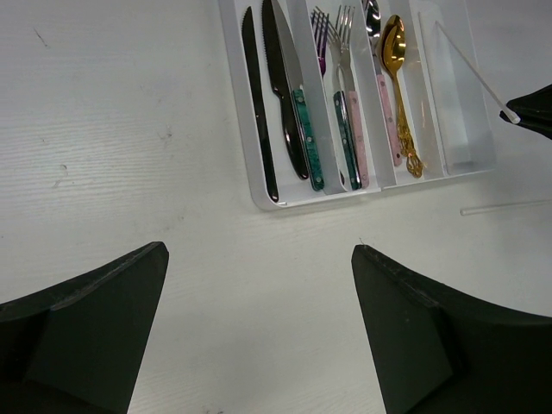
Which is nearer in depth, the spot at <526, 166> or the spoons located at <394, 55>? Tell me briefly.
The spoons located at <394, 55> is nearer the lens.
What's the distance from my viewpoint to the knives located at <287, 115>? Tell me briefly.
It's 36.9 centimetres away.
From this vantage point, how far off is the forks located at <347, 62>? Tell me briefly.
Looks like 40.4 centimetres.
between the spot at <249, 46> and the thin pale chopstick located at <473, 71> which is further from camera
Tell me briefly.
The thin pale chopstick located at <473, 71> is farther.
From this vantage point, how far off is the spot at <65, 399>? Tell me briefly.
It's about 8.1 centimetres away.
